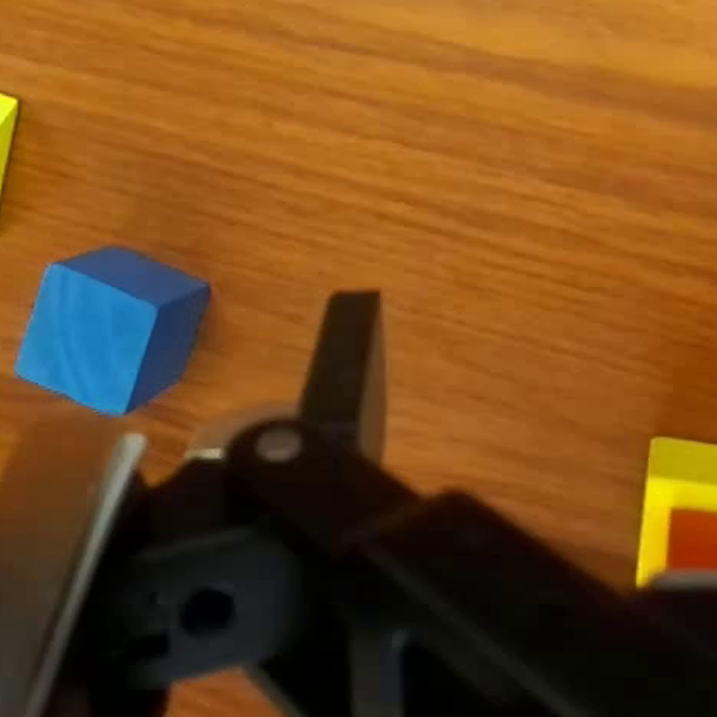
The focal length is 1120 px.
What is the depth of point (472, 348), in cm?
27.7
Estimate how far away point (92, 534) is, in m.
0.097
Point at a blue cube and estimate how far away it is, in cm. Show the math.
Pixel: (118, 305)
Edge pixels: (37, 299), (186, 359)
Span in the image = √((186 - 37)² + (359 - 299)²) = 161 px
Physical span ≈ 3.8 cm
Depth = focal length × physical span / span in the image = 1120 × 3.8 / 161 = 26.4 cm
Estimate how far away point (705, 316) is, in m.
0.266
